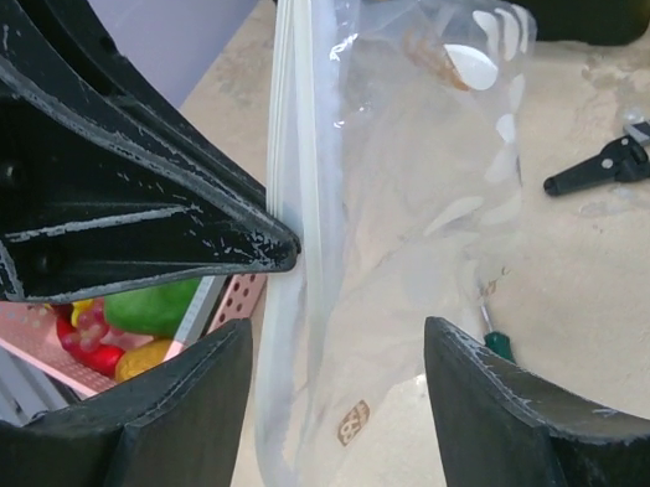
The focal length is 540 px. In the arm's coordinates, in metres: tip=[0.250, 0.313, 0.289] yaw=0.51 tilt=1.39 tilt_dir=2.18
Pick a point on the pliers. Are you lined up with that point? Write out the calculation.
Pliers: pixel (623, 164)
Spot straight below the gripper: (525, 473)
Gap right in the image ≈ 0.119 m
Gap up in the image ≈ 0.202 m
Image right, in the arm's axes = (cos(yaw), sin(yaw)) = (cos(0.51), sin(0.51)) = (0.873, 0.488)
Image up, in the arm's axes = (-sin(yaw), cos(yaw)) = (-0.488, 0.873)
Move = gap right * image right + gap up * image up = 0.119 * (0.873, 0.488) + 0.202 * (-0.488, 0.873) = (0.005, 0.234) m
Goal = tip + move = (0.250, 0.313) + (0.005, 0.234) = (0.255, 0.547) m
Length of the move = sqrt(0.005^2 + 0.234^2) = 0.234 m
Lined up (within 0.02 m)? 0.234 >= 0.02, so no
